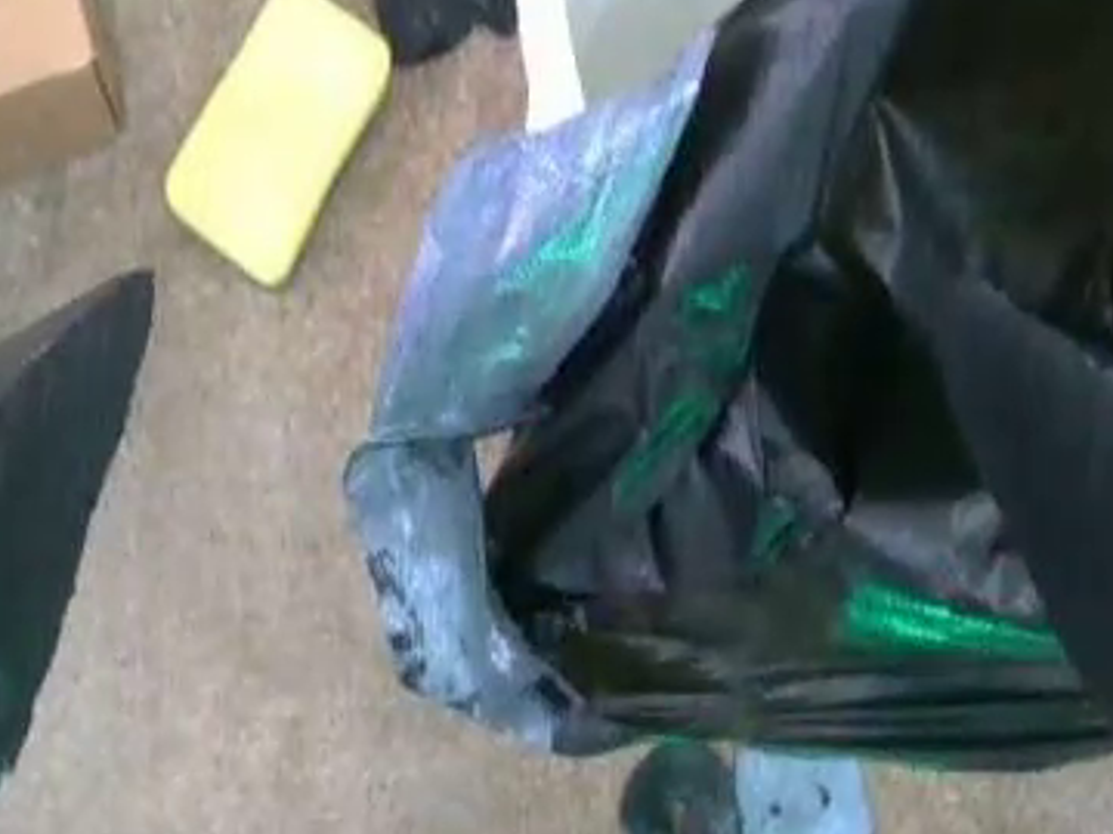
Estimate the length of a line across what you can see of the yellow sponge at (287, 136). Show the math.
Real size: about 7.0 cm
Endpoints: (212, 93), (340, 166)
Apparent size = sqrt((340 - 212)^2 + (166 - 93)^2) = 147 px
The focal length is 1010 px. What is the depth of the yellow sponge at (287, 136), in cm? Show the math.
Distance from the camera = focal length * real size / apparent size = 1010 * 7.0 / 147 = 48.1 cm
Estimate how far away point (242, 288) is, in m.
0.508
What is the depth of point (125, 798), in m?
0.435
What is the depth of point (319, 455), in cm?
48.7
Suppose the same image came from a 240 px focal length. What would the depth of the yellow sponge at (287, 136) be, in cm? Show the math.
Distance from the camera = focal length * real size / apparent size = 240 * 7.0 / 147 = 11.4 cm
